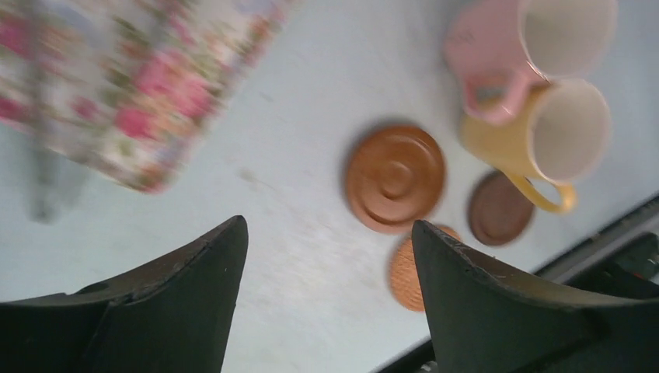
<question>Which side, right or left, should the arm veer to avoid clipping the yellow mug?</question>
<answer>left</answer>
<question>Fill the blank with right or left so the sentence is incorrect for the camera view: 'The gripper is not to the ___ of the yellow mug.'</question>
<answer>left</answer>
